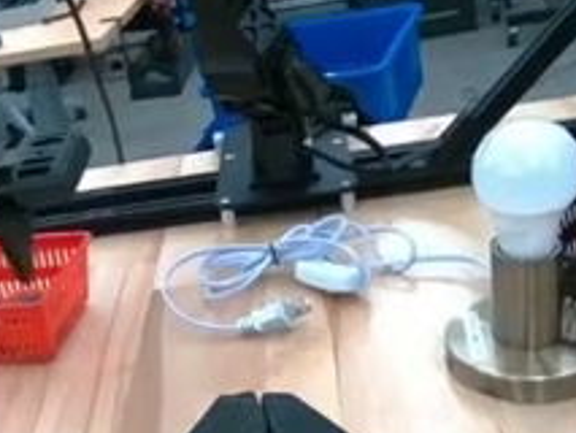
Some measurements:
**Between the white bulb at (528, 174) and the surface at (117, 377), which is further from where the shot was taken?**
The surface at (117, 377) is the more distant one.

